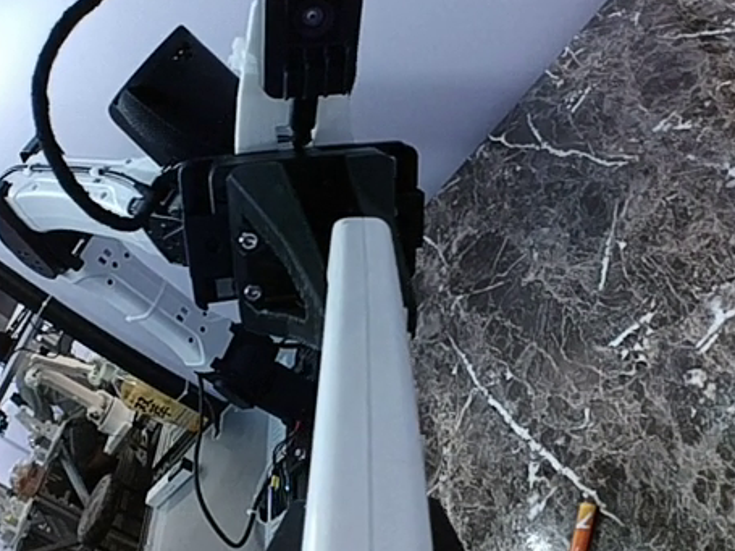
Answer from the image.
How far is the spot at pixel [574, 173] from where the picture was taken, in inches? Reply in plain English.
The spot at pixel [574, 173] sits 20.2in from the camera.
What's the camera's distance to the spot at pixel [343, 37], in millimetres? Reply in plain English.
The depth of the spot at pixel [343, 37] is 187mm.
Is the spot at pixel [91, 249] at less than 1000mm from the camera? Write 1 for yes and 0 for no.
1
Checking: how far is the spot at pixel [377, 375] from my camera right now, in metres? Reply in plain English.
The spot at pixel [377, 375] sits 0.091m from the camera.
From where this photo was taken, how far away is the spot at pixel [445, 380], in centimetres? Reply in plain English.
The spot at pixel [445, 380] appears at a camera distance of 50.3cm.
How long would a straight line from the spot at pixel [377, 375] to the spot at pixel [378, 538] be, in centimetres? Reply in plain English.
The vector from the spot at pixel [377, 375] to the spot at pixel [378, 538] has a length of 3.2cm.
